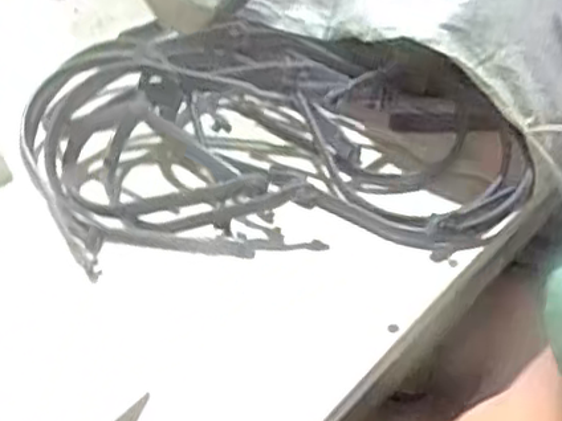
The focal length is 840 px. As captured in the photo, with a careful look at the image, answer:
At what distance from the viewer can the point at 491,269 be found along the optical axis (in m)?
0.761

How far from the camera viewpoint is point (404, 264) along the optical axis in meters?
0.728

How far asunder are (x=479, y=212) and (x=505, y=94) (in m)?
0.100

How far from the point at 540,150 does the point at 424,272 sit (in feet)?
0.477

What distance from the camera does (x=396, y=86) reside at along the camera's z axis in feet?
2.700

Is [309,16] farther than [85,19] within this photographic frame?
No

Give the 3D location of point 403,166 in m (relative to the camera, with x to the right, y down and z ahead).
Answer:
(0.117, -0.042, 0.813)

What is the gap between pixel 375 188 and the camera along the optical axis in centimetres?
77.2

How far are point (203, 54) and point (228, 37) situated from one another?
31mm

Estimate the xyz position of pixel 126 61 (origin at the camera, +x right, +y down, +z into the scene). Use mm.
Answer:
(-143, -137, 790)

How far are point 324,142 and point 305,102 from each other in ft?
0.147

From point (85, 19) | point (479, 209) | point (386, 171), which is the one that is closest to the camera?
point (479, 209)

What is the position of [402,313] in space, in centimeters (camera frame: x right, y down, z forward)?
(10.6, 9.0, 73.7)

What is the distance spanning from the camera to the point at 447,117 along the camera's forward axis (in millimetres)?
845

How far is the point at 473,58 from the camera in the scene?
69.7 centimetres

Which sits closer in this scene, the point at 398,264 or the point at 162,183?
the point at 398,264

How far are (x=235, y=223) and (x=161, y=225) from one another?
6.5 cm

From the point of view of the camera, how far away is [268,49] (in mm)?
847

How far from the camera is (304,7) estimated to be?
0.859 metres

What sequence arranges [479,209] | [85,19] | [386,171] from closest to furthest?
[479,209]
[386,171]
[85,19]

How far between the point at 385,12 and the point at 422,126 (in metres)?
0.119

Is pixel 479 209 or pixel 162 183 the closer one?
pixel 479 209

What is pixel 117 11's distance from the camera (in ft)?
3.347
